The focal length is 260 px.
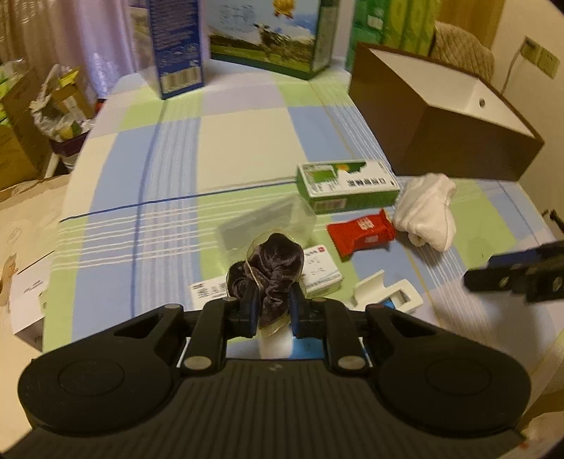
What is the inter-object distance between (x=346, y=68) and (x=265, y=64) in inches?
8.17

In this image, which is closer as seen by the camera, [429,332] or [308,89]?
[429,332]

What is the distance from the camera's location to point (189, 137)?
0.37m

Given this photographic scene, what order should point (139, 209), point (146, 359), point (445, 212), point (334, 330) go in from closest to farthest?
point (146, 359), point (334, 330), point (445, 212), point (139, 209)

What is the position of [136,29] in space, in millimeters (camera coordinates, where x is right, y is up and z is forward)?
(-286, 400, 368)

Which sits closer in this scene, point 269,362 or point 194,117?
point 269,362

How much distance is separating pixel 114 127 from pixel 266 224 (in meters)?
0.36

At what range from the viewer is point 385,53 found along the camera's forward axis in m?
0.40

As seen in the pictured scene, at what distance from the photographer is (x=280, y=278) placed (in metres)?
0.14

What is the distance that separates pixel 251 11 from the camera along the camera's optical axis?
41.6cm

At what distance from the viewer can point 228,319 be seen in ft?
0.32

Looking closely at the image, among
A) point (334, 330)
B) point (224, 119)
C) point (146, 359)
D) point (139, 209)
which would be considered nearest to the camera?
point (146, 359)

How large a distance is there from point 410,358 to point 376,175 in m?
0.27

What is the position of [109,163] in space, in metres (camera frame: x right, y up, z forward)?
(-0.249, 0.094, 0.330)

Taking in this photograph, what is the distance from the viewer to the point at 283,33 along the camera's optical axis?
43.4 cm

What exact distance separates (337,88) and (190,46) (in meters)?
0.31

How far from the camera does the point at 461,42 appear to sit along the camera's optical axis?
543 mm

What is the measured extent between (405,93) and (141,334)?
365mm

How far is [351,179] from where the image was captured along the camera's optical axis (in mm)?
293

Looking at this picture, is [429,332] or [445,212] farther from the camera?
[445,212]

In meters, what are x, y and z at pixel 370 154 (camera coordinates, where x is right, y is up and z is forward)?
(0.141, 0.107, 0.368)

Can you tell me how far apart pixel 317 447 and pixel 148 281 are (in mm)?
242

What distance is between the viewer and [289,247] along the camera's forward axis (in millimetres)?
149
